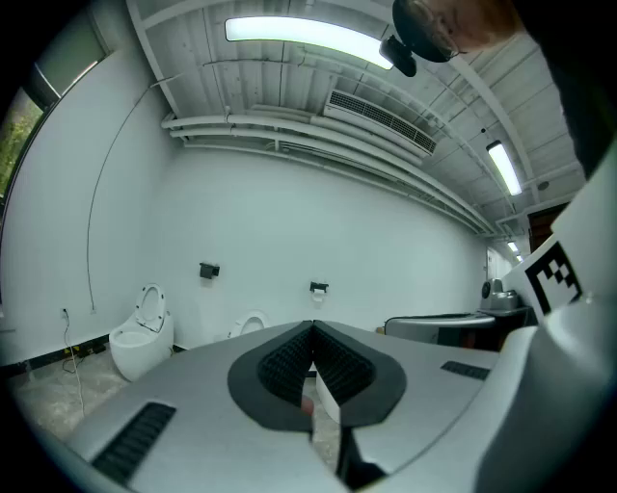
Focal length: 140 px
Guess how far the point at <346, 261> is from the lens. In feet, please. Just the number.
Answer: 5.2
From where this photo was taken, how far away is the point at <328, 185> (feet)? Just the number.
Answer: 5.5
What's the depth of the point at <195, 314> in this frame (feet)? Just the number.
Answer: 4.0
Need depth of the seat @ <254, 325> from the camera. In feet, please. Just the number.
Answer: 3.5
